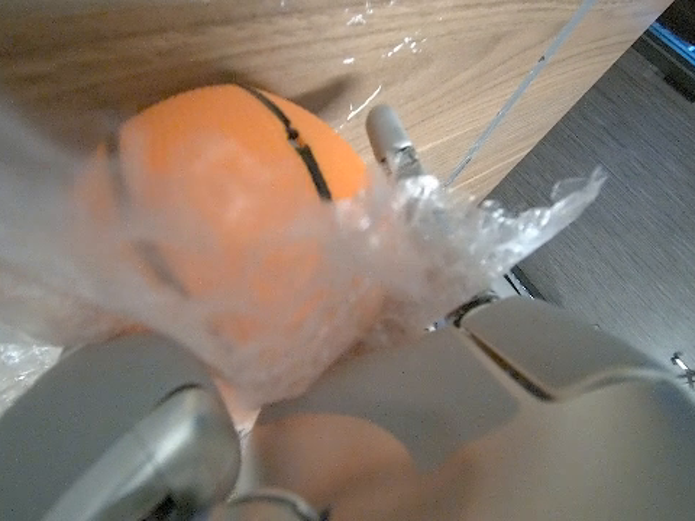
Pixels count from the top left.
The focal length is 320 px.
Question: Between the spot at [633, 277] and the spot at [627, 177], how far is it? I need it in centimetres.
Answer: Approximately 40.6cm.

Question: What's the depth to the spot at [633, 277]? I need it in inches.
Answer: Approximately 59.4in.

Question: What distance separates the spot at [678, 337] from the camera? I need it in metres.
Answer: Approximately 1.461m.

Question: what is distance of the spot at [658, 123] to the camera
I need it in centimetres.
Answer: Approximately 129.5cm.

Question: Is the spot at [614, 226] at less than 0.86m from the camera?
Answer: No.

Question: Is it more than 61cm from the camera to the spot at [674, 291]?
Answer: Yes.

